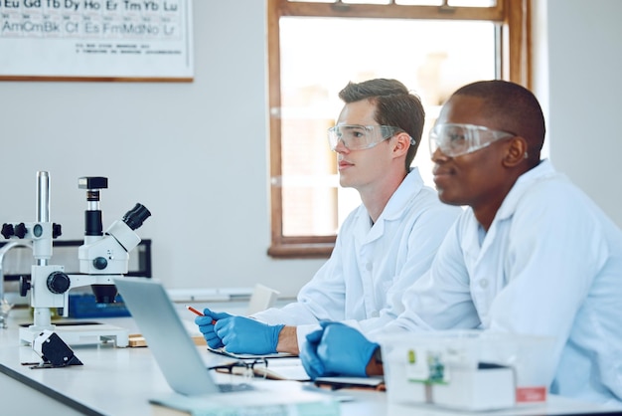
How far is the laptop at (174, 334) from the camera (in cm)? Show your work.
Edges: (116, 278), (219, 393)
Physical size ~ 25.4 cm
Size in pixels = sqrt((219 - 116)**2 + (393 - 278)**2) = 154 px
Focal length ~ 1400 px
Depth = focal length * physical size / size in pixels = 1400 * 25.4 / 154 = 230.9 cm
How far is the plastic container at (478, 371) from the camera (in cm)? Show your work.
Edges: (383, 370), (552, 370)
Physical size ~ 25.5 cm
Size in pixels = 552 - 383 = 169 px
Depth = focal length * physical size / size in pixels = 1400 * 25.5 / 169 = 211.2 cm
